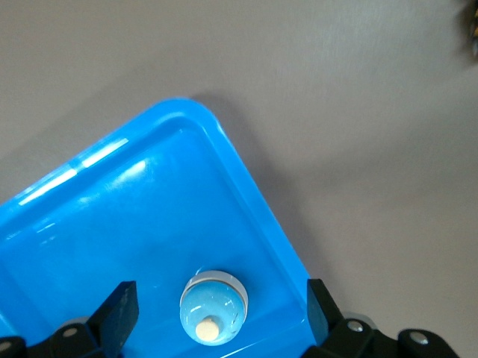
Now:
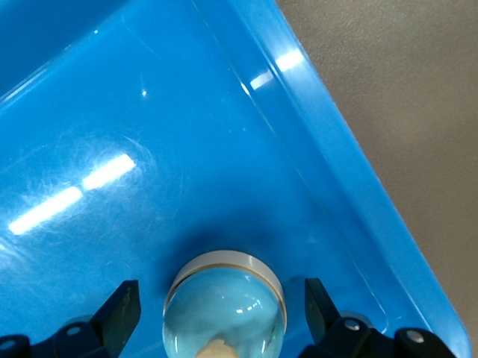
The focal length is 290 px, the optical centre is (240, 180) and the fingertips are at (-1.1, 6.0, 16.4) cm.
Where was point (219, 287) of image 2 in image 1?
[210, 291]
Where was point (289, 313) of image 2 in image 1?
[249, 307]
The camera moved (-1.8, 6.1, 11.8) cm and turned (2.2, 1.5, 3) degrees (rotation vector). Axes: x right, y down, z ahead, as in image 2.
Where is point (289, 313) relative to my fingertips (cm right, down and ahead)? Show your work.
Same point in image 1: (249, 307)
Lens distortion: small
Corrected for the turn = (249, 307) rotated by (-2.2, -1.5, -3) degrees = (249, 320)
Disparity in x = 249 - 289 = -40 px
Pixels from centre = 249 - 240 = 9 px
Depth = (focal length × move right - pixels from centre × move ahead) / disparity = (290 × (-1.8) - 9 × 11.8) / (-40) = (-522 - 106.2) / (-40) = -628.2 / (-40) = 15.7 cm
Right of the camera = (x - centre x) × depth / focal length = (289 - 240) × 15.7 / 290 = 2.7 cm
Down from the camera = (y - centre y) × depth / focal length = (313 - 180) × 15.7 / 290 = 7.2 cm
Offset = (right, down, depth) - fingertips = (2.7, 7.2, 15.7) - (-1.1, 6.0, 16.4) = (3.8, 1.2, -0.7) cm
Between the fingers? maybe
